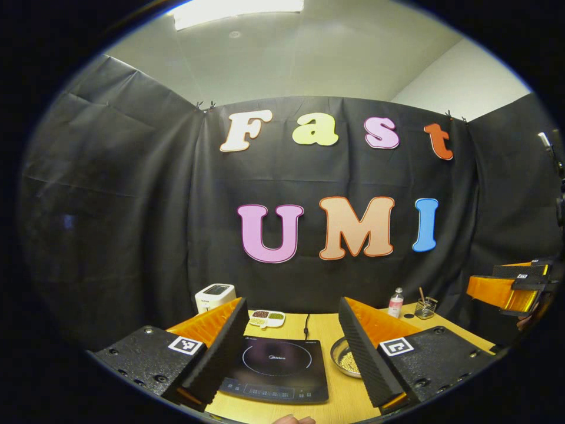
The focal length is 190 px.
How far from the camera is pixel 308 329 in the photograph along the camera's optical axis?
605 mm

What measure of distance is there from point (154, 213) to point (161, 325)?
0.623 metres

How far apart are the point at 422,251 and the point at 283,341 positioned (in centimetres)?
76.7

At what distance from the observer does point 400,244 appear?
735mm

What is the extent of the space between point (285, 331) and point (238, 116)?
1.262m

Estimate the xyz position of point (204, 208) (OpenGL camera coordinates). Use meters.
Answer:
(-0.399, 0.024, -0.905)

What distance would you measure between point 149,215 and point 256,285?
0.624 m

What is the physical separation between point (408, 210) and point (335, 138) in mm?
525

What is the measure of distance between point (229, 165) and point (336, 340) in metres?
1.014

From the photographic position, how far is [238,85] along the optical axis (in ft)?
5.098

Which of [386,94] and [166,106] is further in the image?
[386,94]

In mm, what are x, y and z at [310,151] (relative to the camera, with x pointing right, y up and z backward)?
(129, 325, -843)

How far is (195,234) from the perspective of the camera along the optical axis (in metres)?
0.887

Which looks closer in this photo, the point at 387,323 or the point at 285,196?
the point at 387,323

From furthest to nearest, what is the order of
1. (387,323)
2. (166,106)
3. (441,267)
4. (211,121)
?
1. (211,121)
2. (166,106)
3. (441,267)
4. (387,323)

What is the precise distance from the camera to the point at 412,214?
731 millimetres

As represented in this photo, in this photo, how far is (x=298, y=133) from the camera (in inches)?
34.01

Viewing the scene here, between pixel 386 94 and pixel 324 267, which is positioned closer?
pixel 324 267

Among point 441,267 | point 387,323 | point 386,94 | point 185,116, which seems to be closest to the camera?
point 387,323

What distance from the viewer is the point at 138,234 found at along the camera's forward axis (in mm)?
637

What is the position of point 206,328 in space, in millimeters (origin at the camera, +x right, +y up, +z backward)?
(-50, -83, -91)

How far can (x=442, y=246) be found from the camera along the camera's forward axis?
69.4cm

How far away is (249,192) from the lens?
2.867 feet
